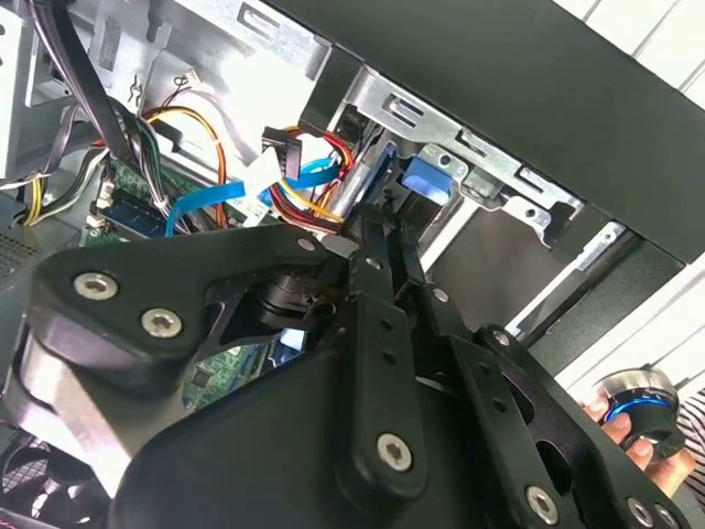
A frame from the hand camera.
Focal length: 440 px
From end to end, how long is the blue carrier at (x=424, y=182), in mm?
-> 17 millimetres
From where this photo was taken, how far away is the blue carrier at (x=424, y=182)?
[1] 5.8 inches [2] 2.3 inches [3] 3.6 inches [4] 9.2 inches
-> 1
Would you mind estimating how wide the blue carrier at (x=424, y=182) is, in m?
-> 0.011 metres
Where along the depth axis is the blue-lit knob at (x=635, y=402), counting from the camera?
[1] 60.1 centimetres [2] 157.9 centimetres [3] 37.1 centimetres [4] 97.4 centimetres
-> 3
